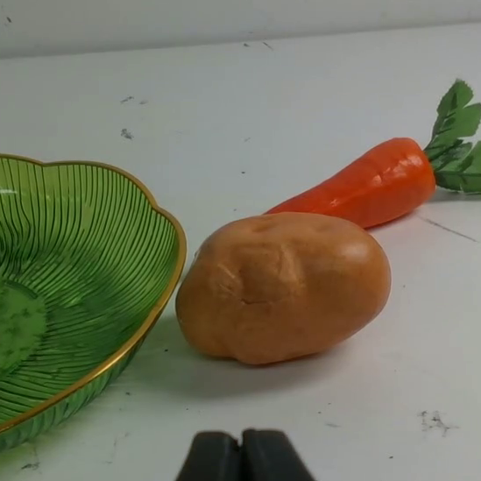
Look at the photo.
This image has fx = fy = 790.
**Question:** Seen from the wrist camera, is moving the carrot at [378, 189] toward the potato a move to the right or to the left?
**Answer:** Left

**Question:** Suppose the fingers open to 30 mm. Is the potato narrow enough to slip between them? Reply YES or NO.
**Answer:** NO

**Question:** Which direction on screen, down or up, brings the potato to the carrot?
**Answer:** Up

